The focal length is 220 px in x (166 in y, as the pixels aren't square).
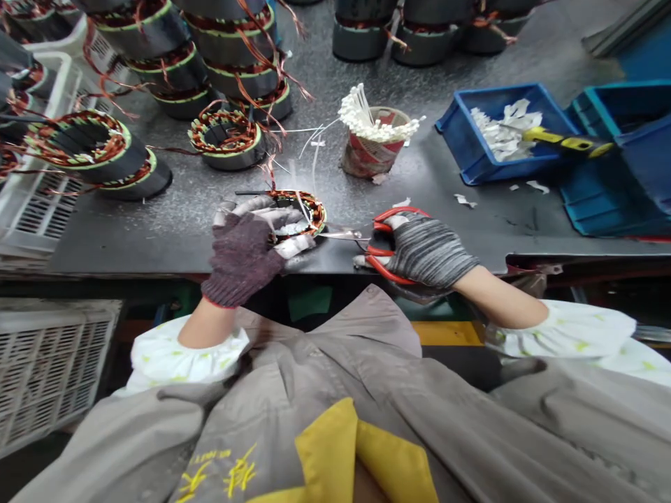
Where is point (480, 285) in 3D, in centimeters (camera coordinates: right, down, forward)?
(16.4, 5.2, 28.2)

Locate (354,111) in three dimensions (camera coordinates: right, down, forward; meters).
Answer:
(0.021, -0.230, 0.281)

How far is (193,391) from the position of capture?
20.3 cm

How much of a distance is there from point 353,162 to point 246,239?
25.2 cm

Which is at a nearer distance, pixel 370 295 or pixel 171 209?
pixel 171 209

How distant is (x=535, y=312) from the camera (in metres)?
0.29

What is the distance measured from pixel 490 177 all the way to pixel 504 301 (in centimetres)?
25.8

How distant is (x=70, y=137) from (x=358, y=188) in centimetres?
44.7

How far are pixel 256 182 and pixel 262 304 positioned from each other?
56.6 centimetres

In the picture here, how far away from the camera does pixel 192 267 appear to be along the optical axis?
1.051 feet

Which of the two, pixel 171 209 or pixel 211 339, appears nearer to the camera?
pixel 211 339

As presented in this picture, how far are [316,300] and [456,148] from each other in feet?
2.00

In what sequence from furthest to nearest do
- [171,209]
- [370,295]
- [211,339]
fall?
[370,295] > [171,209] > [211,339]

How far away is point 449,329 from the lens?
1.06 metres

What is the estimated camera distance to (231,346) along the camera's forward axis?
0.26m

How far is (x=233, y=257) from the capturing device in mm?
216

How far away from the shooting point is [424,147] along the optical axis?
1.455 ft

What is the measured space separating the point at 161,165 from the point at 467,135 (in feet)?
1.75

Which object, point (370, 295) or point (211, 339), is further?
point (370, 295)

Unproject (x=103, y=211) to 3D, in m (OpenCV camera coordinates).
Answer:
(-0.406, -0.093, 0.334)

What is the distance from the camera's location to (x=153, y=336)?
9.77 inches

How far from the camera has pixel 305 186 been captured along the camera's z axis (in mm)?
376

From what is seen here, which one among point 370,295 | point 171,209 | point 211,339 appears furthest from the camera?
point 370,295
